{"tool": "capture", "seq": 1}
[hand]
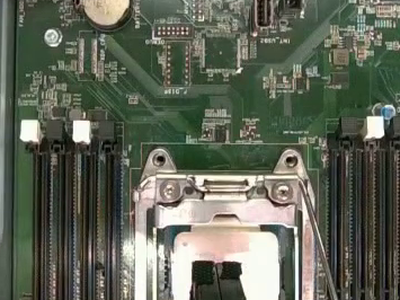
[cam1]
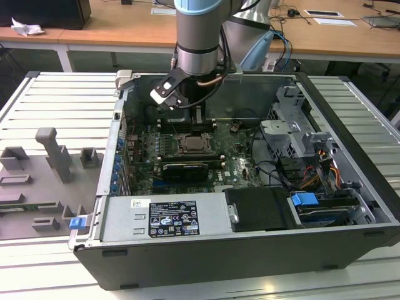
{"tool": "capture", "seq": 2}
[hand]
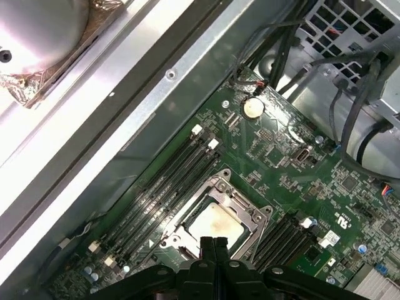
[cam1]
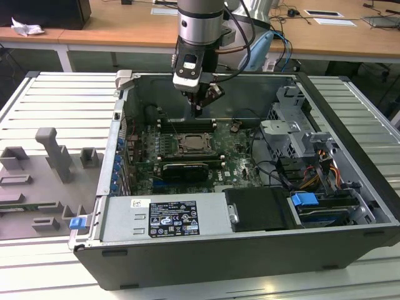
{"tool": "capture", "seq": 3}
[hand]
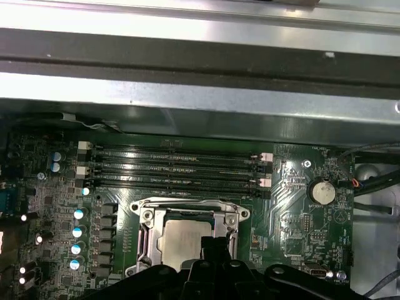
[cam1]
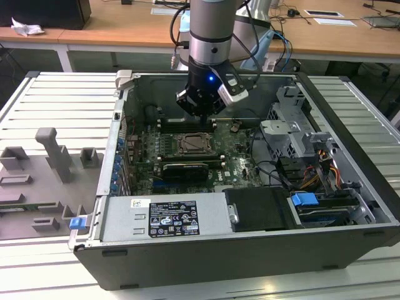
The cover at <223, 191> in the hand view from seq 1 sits nineteen centimetres from the camera.
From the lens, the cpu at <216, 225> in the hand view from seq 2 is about twenty-four centimetres away.
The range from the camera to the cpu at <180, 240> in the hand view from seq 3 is twenty centimetres.
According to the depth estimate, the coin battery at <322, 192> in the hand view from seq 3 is twenty-one centimetres from the camera.
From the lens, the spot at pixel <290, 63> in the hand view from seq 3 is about seven centimetres away.
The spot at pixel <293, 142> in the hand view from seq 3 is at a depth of twenty-one centimetres.
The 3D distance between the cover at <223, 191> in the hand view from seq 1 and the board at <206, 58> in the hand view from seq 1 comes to six centimetres.
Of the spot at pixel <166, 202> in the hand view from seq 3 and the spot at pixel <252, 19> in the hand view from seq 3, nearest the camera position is the spot at pixel <166, 202> in the hand view from seq 3.
